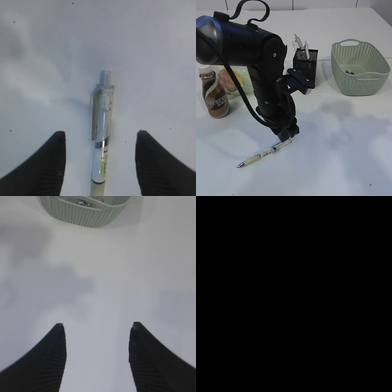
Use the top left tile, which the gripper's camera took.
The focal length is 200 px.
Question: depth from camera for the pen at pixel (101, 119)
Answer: About 16.2 centimetres

